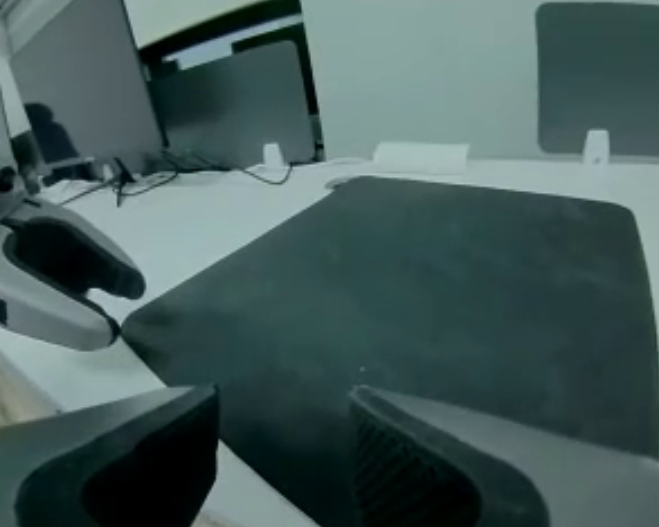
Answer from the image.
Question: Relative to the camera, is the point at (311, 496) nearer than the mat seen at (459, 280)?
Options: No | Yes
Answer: Yes

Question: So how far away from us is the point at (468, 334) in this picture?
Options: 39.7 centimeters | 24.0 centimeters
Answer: 24.0 centimeters

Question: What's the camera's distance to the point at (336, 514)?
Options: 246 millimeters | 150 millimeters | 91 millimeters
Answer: 150 millimeters

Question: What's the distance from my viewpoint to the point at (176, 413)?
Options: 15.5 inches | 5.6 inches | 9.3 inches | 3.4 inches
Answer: 3.4 inches

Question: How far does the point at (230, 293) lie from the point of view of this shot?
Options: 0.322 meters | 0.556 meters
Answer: 0.322 meters

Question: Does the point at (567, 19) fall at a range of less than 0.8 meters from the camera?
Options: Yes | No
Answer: Yes

